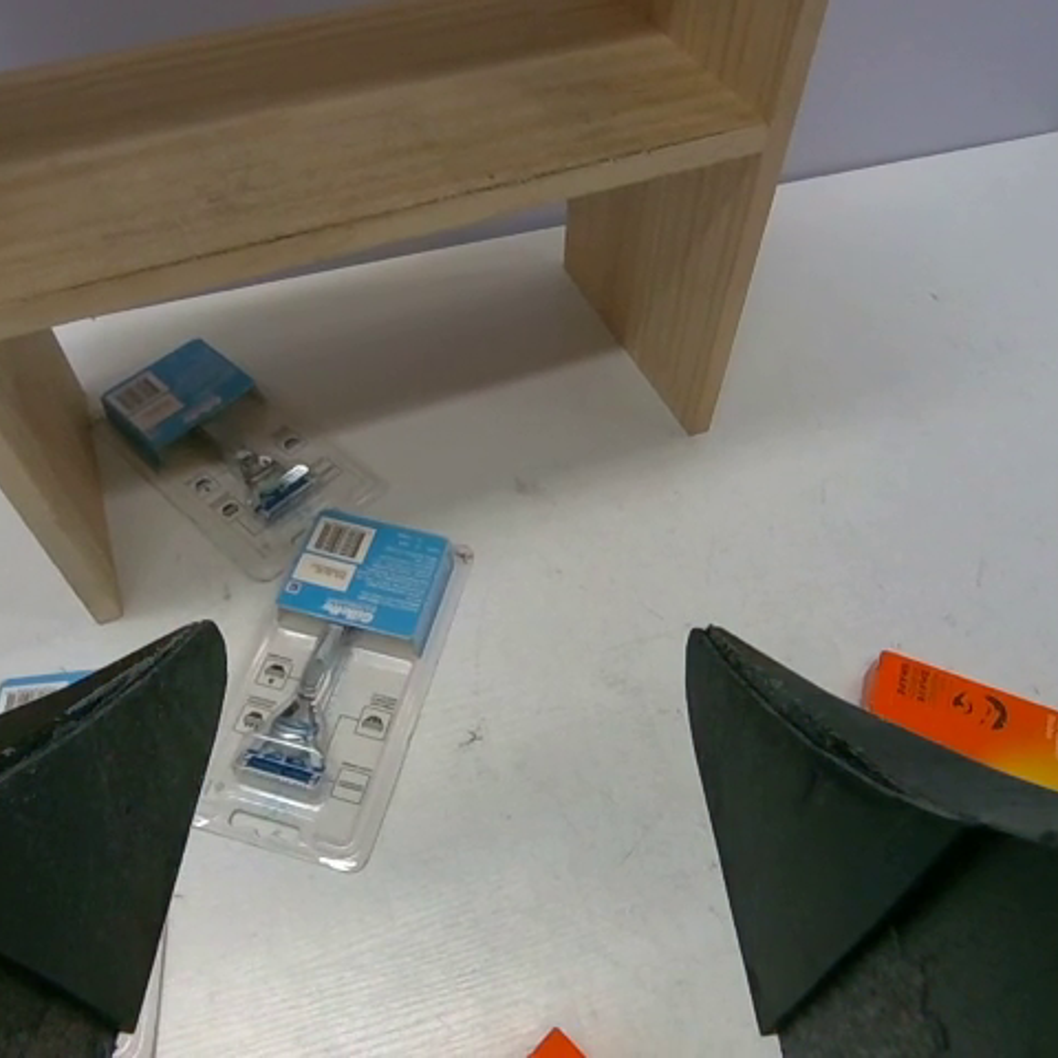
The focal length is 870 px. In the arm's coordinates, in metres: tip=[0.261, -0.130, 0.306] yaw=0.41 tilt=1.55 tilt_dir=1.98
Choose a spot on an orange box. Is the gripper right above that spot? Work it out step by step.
Orange box: pixel (1028, 739)
Where the gripper would land: (479, 987)
Gap right in the picture ≈ 0.266 m
Gap up in the picture ≈ 0.105 m
Picture right, in the arm's axes = (cos(yaw), sin(yaw)) = (cos(0.41), sin(0.41)) = (0.917, 0.399)
Picture up, in the arm's axes = (-sin(yaw), cos(yaw)) = (-0.399, 0.917)
Move = gap right × picture right + gap up × picture up = 0.266 × (0.917, 0.399) + 0.105 × (-0.399, 0.917) = (0.202, 0.202) m
Goal = tip + move = (0.261, -0.130) + (0.202, 0.202) = (0.463, 0.072) m
Length of the move = √(0.202² + 0.202²) = 0.286 m
Lined up (within 0.02 m)? 0.286 ≥ 0.02, so no
